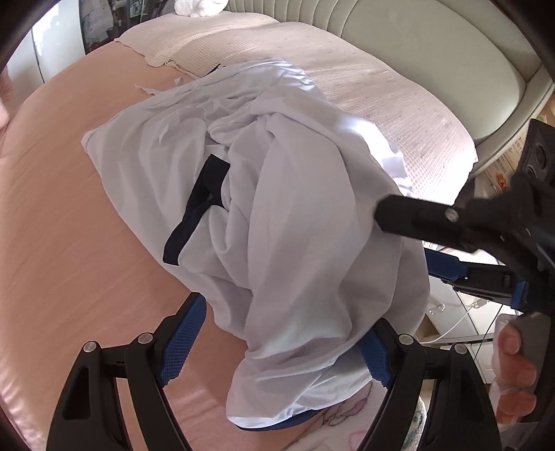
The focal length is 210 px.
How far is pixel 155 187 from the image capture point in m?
0.200

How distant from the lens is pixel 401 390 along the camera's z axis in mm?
44

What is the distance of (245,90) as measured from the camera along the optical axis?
25.7cm

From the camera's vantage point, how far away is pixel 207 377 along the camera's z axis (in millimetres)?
167

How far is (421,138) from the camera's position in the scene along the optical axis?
0.255 metres

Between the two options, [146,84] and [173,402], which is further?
[146,84]

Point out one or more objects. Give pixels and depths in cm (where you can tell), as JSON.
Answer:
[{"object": "textured beige blanket", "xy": [381, 86], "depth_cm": 29.2}, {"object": "padded headboard", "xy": [434, 52]}, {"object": "pink bed sheet", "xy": [69, 225]}, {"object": "crumpled white garment", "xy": [295, 215]}]

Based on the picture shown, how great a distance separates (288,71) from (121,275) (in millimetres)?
389

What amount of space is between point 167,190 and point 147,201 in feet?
0.093

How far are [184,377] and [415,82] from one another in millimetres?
689

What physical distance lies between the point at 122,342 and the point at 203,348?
9.3 centimetres

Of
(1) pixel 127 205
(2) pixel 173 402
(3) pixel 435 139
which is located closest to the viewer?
(2) pixel 173 402

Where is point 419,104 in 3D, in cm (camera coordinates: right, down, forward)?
(28.4, -25.9, 28.0)

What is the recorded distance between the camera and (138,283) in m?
0.187

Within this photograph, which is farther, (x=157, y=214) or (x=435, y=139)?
(x=435, y=139)

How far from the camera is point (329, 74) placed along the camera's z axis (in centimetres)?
30.6

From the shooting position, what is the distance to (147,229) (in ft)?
0.632

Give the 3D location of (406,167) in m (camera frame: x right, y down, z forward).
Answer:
(0.177, -0.094, 0.234)
